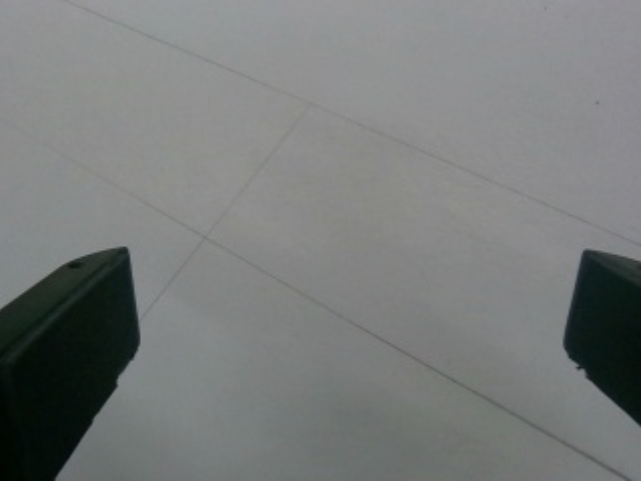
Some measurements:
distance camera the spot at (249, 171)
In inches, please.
Somewhere near 8.6 inches.
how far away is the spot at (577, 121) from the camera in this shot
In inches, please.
8.8 inches from the camera.
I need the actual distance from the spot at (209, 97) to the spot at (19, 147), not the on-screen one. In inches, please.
It comes to 4.2 inches.
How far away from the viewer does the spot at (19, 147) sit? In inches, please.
That's 9.1 inches.
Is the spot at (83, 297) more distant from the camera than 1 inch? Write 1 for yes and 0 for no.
1
